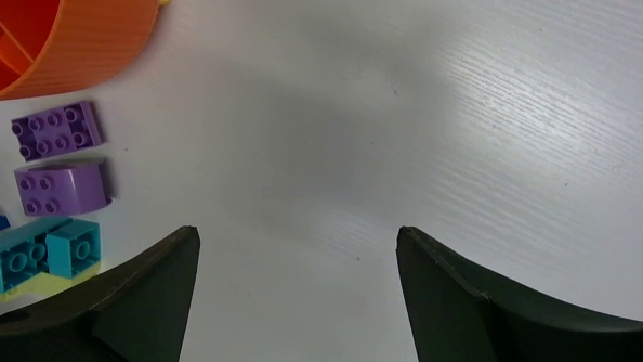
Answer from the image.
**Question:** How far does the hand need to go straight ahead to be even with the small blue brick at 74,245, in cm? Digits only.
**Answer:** 8.1

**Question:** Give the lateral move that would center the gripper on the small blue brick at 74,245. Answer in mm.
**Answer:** 162 to the left

